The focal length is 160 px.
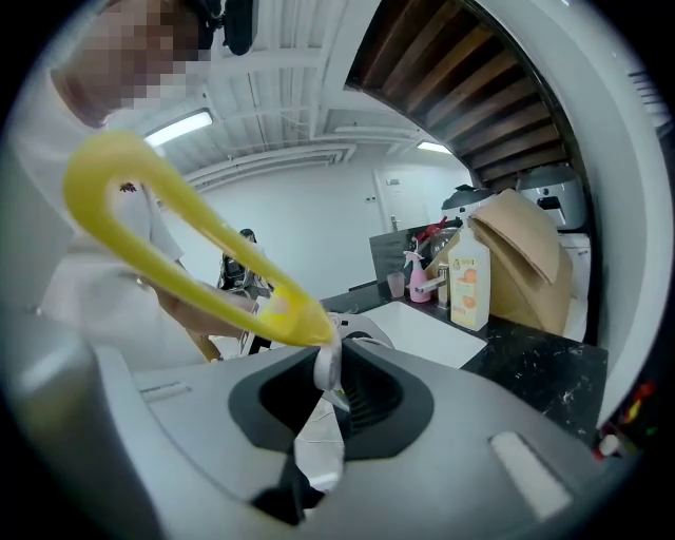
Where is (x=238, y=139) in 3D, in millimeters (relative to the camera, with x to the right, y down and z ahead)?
(-1373, -1726, 1664)

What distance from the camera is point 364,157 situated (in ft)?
8.455

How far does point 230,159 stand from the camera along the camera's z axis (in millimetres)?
1677

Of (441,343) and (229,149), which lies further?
(229,149)

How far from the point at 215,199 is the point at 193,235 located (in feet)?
2.290

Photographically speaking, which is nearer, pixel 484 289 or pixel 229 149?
pixel 484 289

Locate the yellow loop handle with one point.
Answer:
[178,244]

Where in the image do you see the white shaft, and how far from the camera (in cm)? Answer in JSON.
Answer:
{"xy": [327, 369], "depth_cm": 8.3}

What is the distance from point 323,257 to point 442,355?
233.2 centimetres

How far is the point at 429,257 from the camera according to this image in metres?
0.857

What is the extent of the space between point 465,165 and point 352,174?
68.97 inches

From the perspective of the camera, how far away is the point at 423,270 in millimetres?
602

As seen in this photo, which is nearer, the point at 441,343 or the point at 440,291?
the point at 441,343

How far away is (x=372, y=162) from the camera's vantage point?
2619mm

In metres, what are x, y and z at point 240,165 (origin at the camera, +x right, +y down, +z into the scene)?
(-1.386, -1.417, 1.860)

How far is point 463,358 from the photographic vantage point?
0.896ft

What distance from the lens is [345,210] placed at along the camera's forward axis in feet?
8.493

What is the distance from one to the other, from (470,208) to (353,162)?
216.1 centimetres

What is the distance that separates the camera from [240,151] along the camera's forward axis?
1898 millimetres
